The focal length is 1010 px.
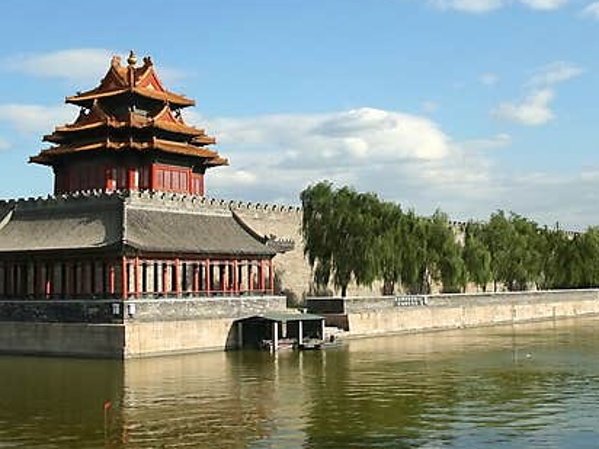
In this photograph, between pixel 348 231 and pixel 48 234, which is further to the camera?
pixel 348 231

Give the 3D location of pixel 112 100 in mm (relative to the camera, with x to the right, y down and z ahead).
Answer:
(-11069, -7359, 60408)

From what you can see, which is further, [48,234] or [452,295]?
[452,295]

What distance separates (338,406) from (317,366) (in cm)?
1155

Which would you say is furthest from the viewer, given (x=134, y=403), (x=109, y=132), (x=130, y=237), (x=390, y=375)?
(x=109, y=132)

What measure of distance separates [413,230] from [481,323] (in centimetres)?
779

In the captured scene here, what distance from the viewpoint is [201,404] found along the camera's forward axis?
29856 millimetres

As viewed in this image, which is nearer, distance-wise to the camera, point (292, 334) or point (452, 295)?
point (292, 334)

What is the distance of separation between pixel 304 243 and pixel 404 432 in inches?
1653

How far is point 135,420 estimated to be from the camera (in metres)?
27.0

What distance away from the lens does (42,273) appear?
160 ft

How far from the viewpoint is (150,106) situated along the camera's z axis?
61.7m

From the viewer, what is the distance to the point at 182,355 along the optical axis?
44559 mm

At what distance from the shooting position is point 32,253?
48.4m

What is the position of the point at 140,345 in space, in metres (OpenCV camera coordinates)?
(-6.63, 5.04, 42.84)

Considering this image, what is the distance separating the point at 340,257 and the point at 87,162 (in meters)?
16.9

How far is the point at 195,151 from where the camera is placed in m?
61.3

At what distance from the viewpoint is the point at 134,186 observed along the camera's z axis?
2321 inches

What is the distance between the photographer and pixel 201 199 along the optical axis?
5516 cm

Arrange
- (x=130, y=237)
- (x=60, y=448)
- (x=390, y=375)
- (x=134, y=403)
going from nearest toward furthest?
(x=60, y=448) < (x=134, y=403) < (x=390, y=375) < (x=130, y=237)

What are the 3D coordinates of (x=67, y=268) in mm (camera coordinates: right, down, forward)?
(-10749, 2012, 47688)

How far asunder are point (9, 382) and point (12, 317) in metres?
10.8

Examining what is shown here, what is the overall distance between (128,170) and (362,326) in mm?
16389
